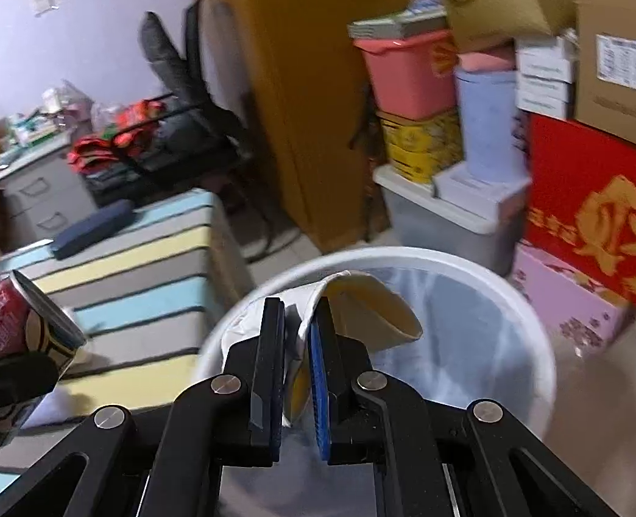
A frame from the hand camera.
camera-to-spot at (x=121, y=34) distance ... 46 inches
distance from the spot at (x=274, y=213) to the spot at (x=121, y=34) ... 39 inches
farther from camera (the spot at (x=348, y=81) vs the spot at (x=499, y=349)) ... the spot at (x=348, y=81)
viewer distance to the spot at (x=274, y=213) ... 52 inches
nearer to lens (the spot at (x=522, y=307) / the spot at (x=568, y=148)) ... the spot at (x=522, y=307)
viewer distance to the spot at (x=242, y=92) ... 42 inches
